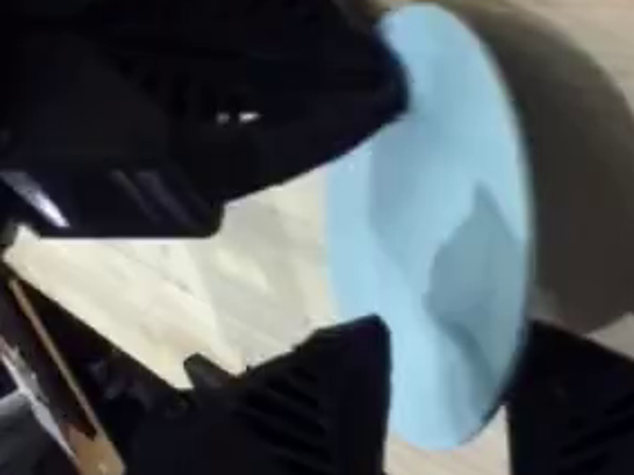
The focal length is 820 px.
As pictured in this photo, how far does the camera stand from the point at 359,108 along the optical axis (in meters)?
0.212

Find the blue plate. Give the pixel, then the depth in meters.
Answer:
(449, 247), 0.201 meters

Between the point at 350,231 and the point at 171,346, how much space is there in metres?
0.350

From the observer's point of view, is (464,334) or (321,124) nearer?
(464,334)

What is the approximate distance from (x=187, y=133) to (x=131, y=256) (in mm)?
356

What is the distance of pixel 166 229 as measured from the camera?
0.717 ft

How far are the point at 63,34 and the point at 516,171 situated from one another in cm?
12.4

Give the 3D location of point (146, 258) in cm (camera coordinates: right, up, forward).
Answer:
(-10.2, -1.4, 51.9)

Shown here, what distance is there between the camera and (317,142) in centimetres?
21.2

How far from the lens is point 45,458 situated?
2.804 meters

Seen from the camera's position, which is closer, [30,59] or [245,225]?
[30,59]

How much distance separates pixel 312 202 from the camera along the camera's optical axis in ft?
1.032

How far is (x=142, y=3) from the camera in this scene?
224 millimetres

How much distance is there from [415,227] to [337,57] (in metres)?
0.049

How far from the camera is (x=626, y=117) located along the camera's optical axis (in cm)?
17.7

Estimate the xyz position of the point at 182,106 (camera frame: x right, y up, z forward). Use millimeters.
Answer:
(-32, 32, 210)

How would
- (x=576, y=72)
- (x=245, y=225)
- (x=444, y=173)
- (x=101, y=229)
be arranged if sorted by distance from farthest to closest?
1. (x=245, y=225)
2. (x=101, y=229)
3. (x=444, y=173)
4. (x=576, y=72)

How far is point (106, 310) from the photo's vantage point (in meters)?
0.672
